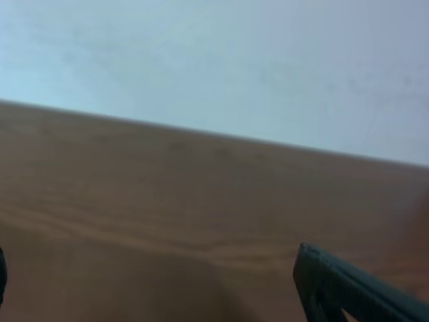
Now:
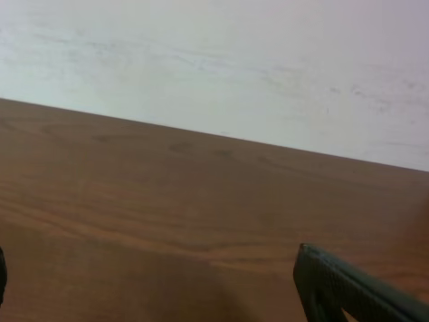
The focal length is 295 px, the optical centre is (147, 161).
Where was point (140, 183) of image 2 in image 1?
[139, 183]
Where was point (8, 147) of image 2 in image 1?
[7, 149]
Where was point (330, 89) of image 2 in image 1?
[328, 85]
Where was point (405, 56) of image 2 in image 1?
[403, 52]
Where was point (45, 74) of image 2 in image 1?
[43, 75]
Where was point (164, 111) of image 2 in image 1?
[162, 110]
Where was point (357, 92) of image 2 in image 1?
[354, 88]
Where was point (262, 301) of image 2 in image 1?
[261, 299]
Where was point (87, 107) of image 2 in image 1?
[85, 107]
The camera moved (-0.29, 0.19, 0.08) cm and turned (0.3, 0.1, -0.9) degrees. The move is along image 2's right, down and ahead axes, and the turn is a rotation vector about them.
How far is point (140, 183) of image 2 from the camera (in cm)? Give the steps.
Same point in image 1: (139, 183)
Lens distortion: small
Without the rotation = (139, 183) rotated by (-0.3, -0.1, 0.9) degrees = (138, 184)
Shift in x = 138 - 140 = -2 px, too small to triangulate
Depth ≈ 42.6 cm
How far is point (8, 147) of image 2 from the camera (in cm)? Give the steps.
Same point in image 1: (7, 149)
Lens distortion: small
Without the rotation = (7, 149) rotated by (-0.3, -0.1, 0.9) degrees = (7, 148)
Shift in x = 7 - 8 = -1 px, too small to triangulate
Depth ≈ 46.5 cm
